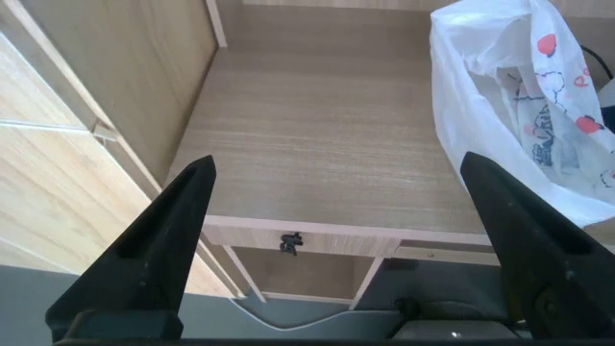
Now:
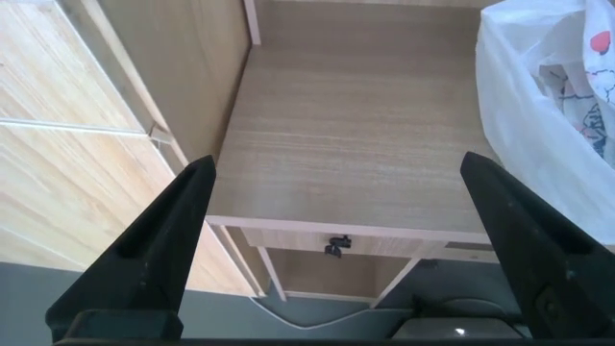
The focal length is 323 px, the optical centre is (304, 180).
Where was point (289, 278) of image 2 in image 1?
[266, 279]
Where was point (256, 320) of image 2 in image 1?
[235, 321]
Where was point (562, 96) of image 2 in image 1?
[517, 97]
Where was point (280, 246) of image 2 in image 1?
[240, 244]
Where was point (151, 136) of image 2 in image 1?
[94, 133]
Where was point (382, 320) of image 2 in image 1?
[362, 322]
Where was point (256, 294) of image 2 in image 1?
[234, 295]
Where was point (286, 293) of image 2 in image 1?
[264, 294]
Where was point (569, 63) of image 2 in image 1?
[523, 66]
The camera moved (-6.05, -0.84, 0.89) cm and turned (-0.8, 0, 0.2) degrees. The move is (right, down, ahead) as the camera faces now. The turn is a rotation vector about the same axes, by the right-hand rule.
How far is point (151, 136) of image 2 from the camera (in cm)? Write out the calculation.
In image 1: (94, 133)
Lens distortion: small
Without the rotation = (94, 133) rotated by (0.8, 0, -0.2) degrees = (93, 129)
Disparity in x = 93 - 151 = -58 px
Pixels from centre = 93 - 304 = -211 px
Depth = (focal length * move right - pixels from centre * move ahead) / disparity = (323 * (-6.05) - (-211) * 0.89) / (-58) = (-1954.15 - (-187.79)) / (-58) = -1766.36 / (-58) = 30.5 cm
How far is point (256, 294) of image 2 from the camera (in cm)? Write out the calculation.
In image 1: (234, 295)
Lens distortion: small
Without the rotation = (234, 295) rotated by (0.8, 0, -0.2) degrees = (235, 290)
Disparity in x = 235 - 256 = -21 px
Pixels from centre = 235 - 304 = -69 px
Depth = (focal length * move right - pixels from centre * move ahead) / disparity = (323 * (-6.05) - (-69) * 0.89) / (-21) = (-1954.15 - (-61.41)) / (-21) = -1892.74 / (-21) = 90.1 cm
